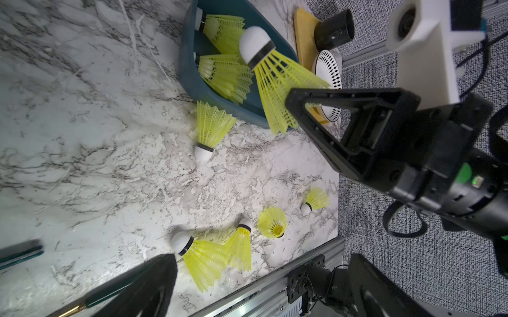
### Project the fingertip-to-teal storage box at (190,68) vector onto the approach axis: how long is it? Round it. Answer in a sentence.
Measured along the approach axis, the fingertips are short of the teal storage box at (190,68) by 18 cm.

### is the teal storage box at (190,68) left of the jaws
yep

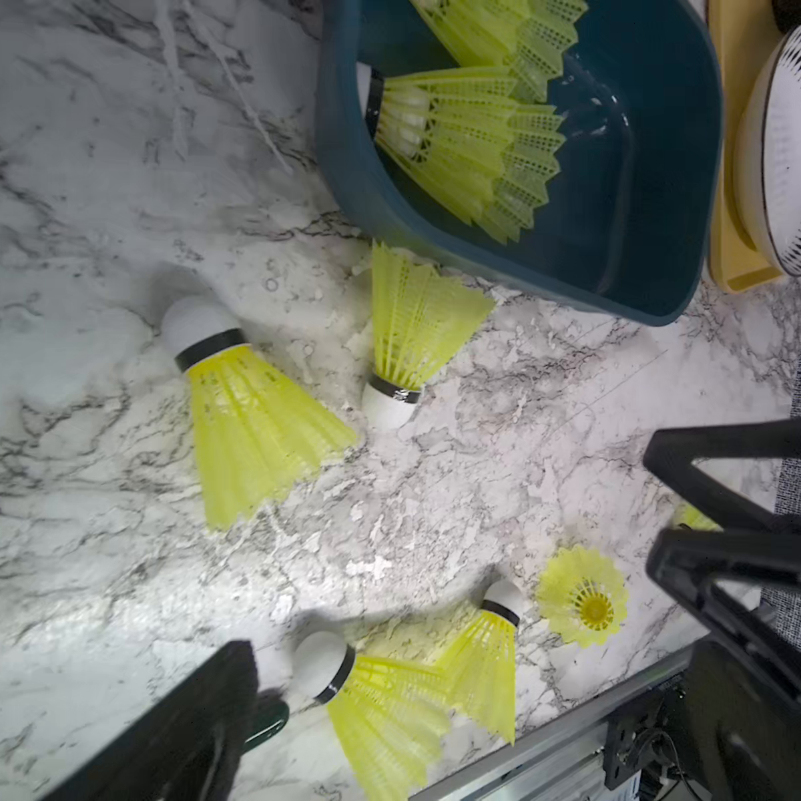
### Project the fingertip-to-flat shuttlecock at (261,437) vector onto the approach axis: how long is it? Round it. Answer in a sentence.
Measured along the approach axis, the fingertips are short of the flat shuttlecock at (261,437) by 7 cm.

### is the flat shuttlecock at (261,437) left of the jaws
yep

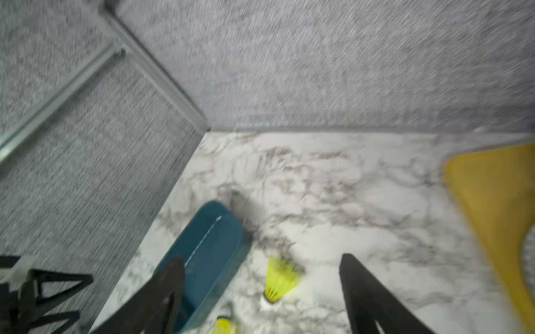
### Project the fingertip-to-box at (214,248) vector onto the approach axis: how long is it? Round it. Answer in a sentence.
Measured along the approach axis, the fingertips are short of the box at (214,248) by 27 cm.

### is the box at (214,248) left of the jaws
yep

